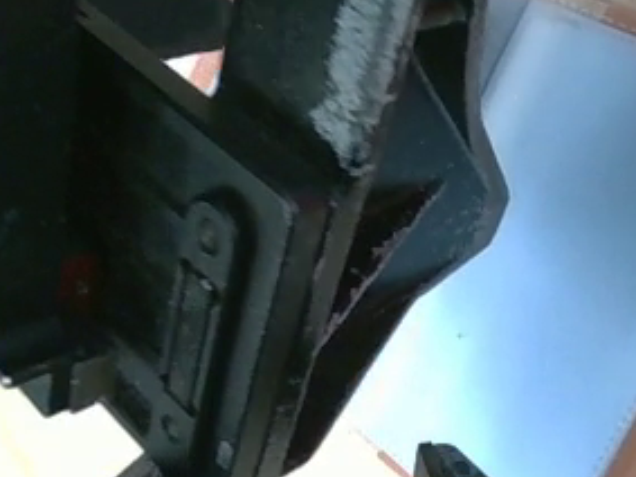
If you measured straight from the spot at pixel column 214, row 473 to the spot at pixel column 225, row 327 with a ruler, what would you get?
Answer: 21mm or so.
Is the spot at pixel column 82, row 55 less than 200mm out from the lens?
Answer: Yes
How far off is the spot at pixel column 214, row 473 from whoever took this picture?
Answer: I'd estimate 115mm.
What's the distance to the spot at pixel column 30, row 282 from the camera position?
Answer: 110mm, roughly.
If you stretched a string from the spot at pixel column 241, row 217 straight to the spot at pixel column 82, row 55, how long would it be?
Answer: That's roughly 28mm.
